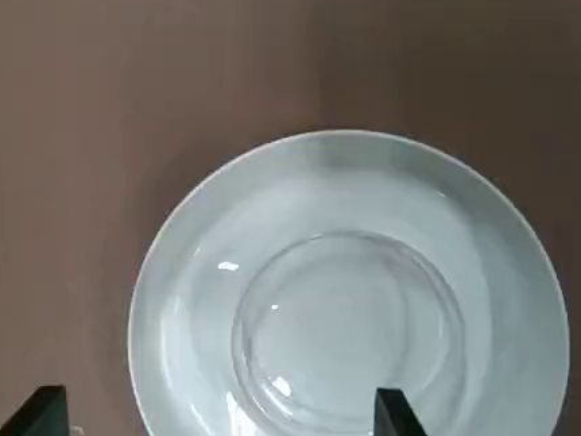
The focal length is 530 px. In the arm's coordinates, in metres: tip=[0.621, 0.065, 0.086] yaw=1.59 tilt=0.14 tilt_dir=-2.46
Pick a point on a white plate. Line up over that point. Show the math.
White plate: at (340, 265)
Going straight down, the gripper lands at: (251, 334)
Error right in the picture ≈ 0.040 m
Error up in the picture ≈ 0.032 m
Picture right, in the arm's axes = (cos(yaw), sin(yaw)) = (cos(1.59), sin(1.59)) = (-0.019, 1.000)
Picture up, in the arm's axes = (-sin(yaw), cos(yaw)) = (-1.000, -0.019)
Move = error right × picture right + error up × picture up = 0.040 × (-0.019, 1.000) + 0.032 × (-1.000, -0.019) = (-0.033, 0.039) m
Goal = tip + move = (0.621, 0.065) + (-0.033, 0.039) = (0.588, 0.104) m
Length of the move = √((-0.033)² + 0.039²) = 0.051 m
Lined up to begin with (within 0.02 m)? 0.051 ≥ 0.02, so no
